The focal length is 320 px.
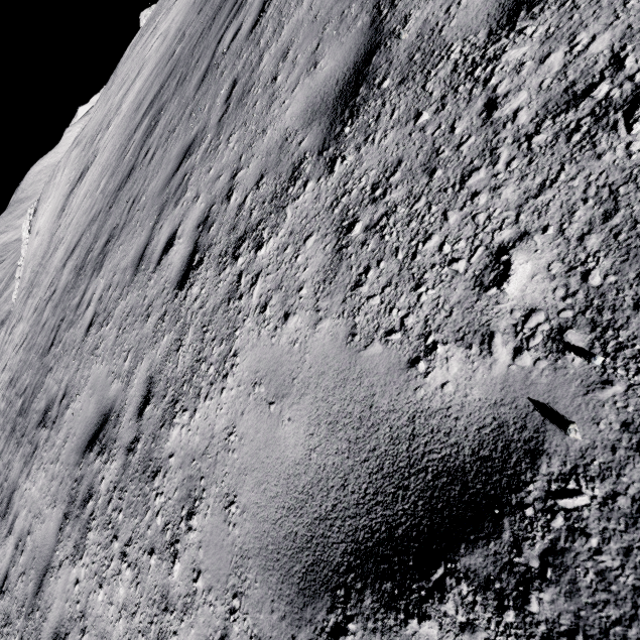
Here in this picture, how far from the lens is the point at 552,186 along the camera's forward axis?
110 centimetres

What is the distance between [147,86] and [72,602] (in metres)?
18.7

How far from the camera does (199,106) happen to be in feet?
18.6

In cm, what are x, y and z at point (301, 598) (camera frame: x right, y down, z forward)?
(-7, 112, 129)

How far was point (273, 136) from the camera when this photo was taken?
2.85 meters

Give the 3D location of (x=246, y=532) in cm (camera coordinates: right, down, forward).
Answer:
(-37, 107, 162)

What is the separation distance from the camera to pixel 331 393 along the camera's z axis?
1507mm

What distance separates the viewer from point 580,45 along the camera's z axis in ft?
3.86

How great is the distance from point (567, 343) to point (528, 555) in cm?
59

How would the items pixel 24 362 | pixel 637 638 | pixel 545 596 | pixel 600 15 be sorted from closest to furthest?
pixel 637 638, pixel 545 596, pixel 600 15, pixel 24 362

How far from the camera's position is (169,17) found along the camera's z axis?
22617mm

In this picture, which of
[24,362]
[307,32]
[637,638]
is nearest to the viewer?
[637,638]

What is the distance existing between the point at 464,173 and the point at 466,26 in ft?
2.91

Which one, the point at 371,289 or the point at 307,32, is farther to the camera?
the point at 307,32

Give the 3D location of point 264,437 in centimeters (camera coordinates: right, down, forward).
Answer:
(-30, 64, 174)

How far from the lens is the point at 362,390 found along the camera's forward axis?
1.39 meters

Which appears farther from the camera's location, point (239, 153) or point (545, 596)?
point (239, 153)

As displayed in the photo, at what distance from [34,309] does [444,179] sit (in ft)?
69.3

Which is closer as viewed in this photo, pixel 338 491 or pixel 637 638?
pixel 637 638

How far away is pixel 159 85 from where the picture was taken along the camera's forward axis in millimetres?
11499

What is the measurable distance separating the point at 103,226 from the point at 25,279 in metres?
25.9

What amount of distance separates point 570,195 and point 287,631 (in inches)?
75.8

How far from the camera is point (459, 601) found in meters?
0.93
